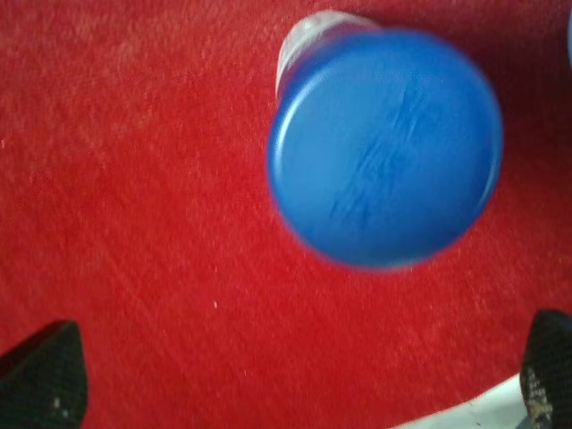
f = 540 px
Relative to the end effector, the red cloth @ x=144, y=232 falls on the left.
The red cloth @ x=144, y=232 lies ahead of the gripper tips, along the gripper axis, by 18.0 centimetres.
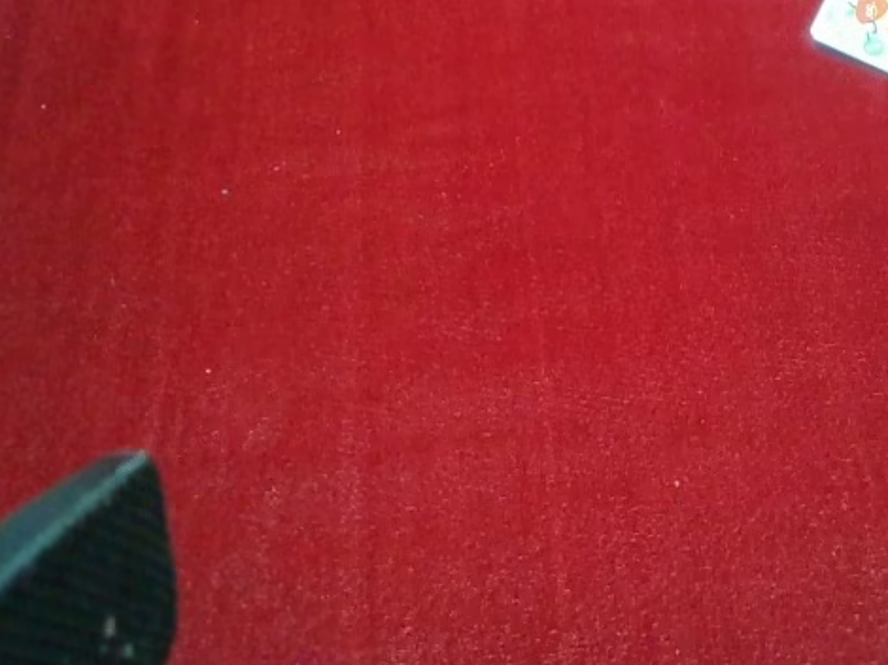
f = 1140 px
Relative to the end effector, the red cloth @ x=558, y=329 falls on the left.
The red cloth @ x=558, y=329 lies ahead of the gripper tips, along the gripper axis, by 25.9 centimetres.
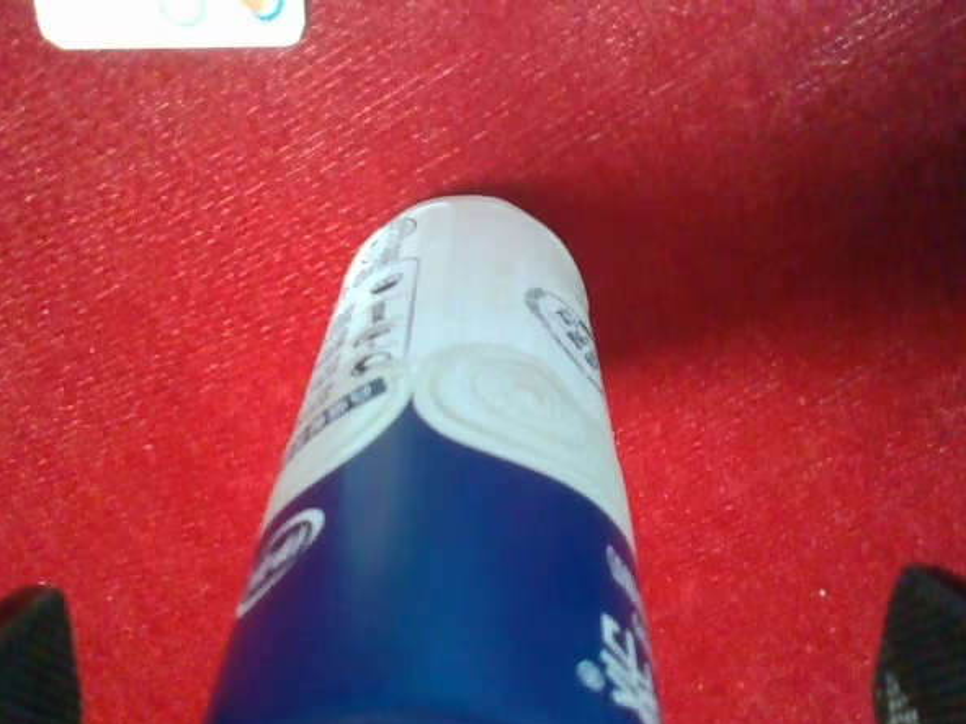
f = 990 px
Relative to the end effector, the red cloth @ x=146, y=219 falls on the left.
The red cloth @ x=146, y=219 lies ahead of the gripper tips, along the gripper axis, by 10.6 centimetres.
